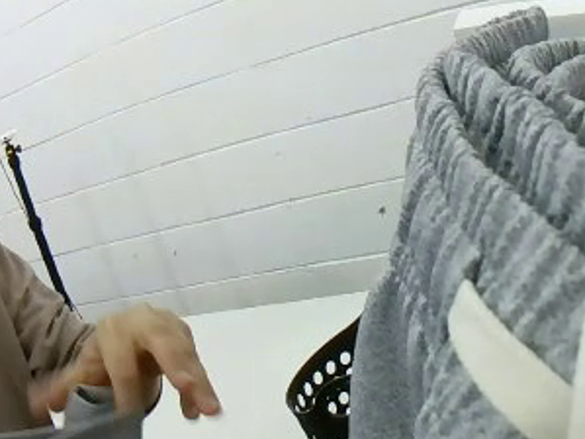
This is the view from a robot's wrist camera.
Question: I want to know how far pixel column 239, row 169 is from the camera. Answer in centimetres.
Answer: approx. 195.7 centimetres

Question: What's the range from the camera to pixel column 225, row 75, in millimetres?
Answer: approx. 1899 millimetres

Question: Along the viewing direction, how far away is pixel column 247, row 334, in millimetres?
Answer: approx. 1455 millimetres

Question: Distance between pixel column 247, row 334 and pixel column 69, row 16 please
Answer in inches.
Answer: approx. 47.2 inches

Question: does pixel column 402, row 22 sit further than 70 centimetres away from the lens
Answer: yes

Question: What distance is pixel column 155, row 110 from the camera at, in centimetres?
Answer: approx. 201.8 centimetres

